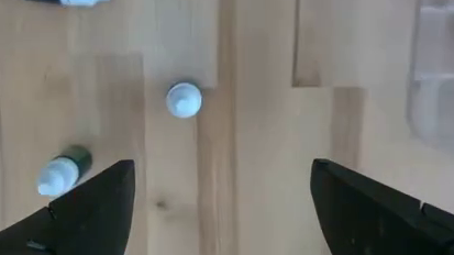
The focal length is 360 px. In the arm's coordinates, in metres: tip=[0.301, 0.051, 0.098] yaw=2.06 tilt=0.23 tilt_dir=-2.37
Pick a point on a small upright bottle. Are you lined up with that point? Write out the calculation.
Small upright bottle: at (184, 99)
Going straight down, the gripper lands at: (226, 123)
Error right in the picture ≈ -0.022 m
Error up in the picture ≈ 0.018 m
Picture right, in the arm's axes = (cos(yaw), sin(yaw)) = (cos(2.06), sin(2.06)) = (-0.470, 0.883)
Picture up, in the arm's axes = (-sin(yaw), cos(yaw)) = (-0.883, -0.470)
Move = error right · picture right + error up · picture up = -0.022 · (-0.470, 0.883) + 0.018 · (-0.883, -0.470) = (-0.006, -0.028) m
Goal = tip + move = (0.301, 0.051) + (-0.006, -0.028) = (0.295, 0.023) m
Length of the move = √((-0.006)² + (-0.028)²) = 0.029 m
Lined up (within 0.02 m)? 0.029 ≥ 0.02, so no
